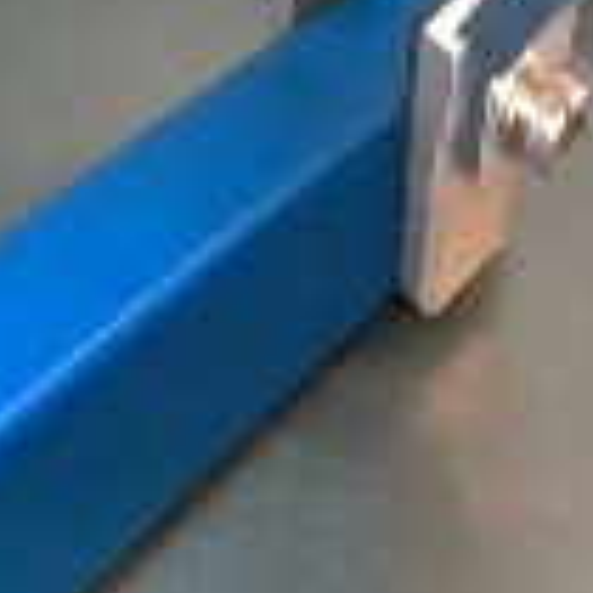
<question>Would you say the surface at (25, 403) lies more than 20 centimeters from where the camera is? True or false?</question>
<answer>False</answer>
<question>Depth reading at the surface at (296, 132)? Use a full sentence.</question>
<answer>The range from the camera to the surface at (296, 132) is 13.1 centimeters.</answer>
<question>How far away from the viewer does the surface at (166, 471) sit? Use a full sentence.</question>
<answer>The distance between the lens and the surface at (166, 471) is 12.9 centimeters.</answer>
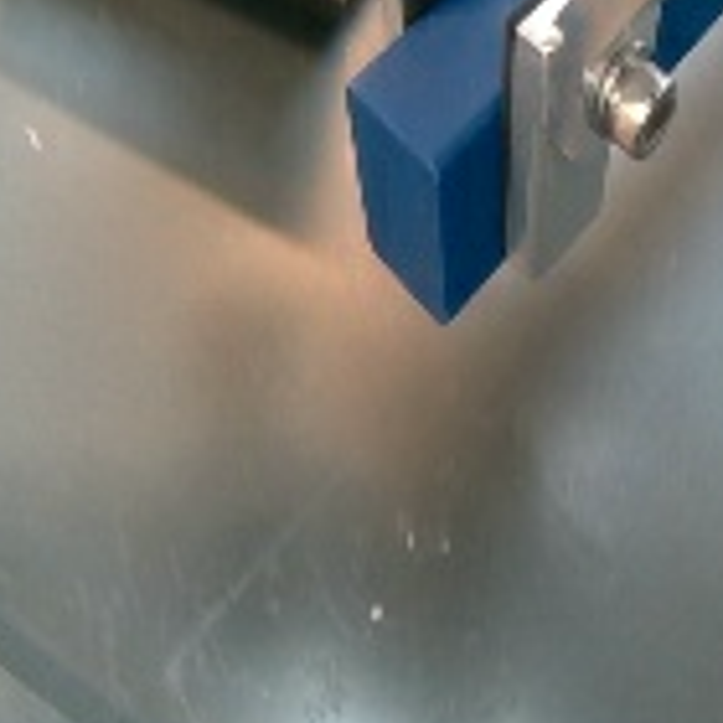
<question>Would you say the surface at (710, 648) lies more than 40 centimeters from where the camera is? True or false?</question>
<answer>False</answer>
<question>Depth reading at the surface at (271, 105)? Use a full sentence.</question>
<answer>The range from the camera to the surface at (271, 105) is 21.9 centimeters.</answer>
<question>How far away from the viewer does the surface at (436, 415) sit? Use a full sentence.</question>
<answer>The distance between the lens and the surface at (436, 415) is 17.9 centimeters.</answer>
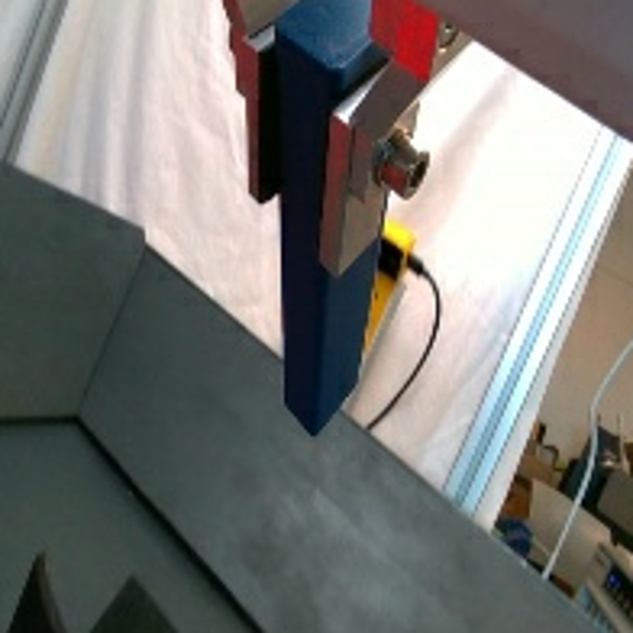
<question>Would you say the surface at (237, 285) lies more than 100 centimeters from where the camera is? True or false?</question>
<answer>False</answer>
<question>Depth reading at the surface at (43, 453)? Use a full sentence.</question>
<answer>The range from the camera to the surface at (43, 453) is 47.3 centimeters.</answer>
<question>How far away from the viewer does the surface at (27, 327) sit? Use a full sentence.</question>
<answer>The distance between the lens and the surface at (27, 327) is 50.1 centimeters.</answer>
